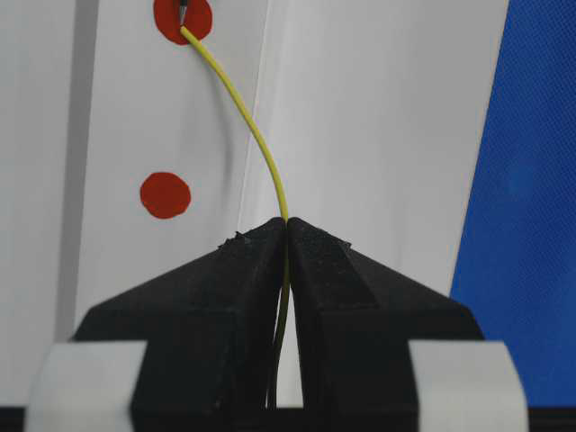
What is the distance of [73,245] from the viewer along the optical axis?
210mm

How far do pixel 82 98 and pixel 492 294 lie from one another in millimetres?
174

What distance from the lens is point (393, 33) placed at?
20.1 cm

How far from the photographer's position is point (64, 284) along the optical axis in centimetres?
21.5

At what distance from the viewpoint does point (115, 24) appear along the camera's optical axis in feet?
0.595

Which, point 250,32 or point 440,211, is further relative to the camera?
point 440,211

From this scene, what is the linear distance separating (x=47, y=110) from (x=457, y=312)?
169mm

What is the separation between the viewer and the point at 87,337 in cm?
7.2

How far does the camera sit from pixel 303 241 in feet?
0.437

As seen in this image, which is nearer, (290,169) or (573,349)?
(290,169)

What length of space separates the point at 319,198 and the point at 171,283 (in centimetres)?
12.7

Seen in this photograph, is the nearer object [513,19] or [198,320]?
[198,320]

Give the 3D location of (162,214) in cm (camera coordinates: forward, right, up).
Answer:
(19.5, -3.9, -0.1)

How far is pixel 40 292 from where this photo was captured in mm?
216

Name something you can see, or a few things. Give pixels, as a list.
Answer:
- solder [256,135]

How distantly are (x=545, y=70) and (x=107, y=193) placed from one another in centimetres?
16.5

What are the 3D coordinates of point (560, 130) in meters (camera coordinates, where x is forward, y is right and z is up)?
(0.216, 0.107, 0.031)

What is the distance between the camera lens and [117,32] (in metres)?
0.182
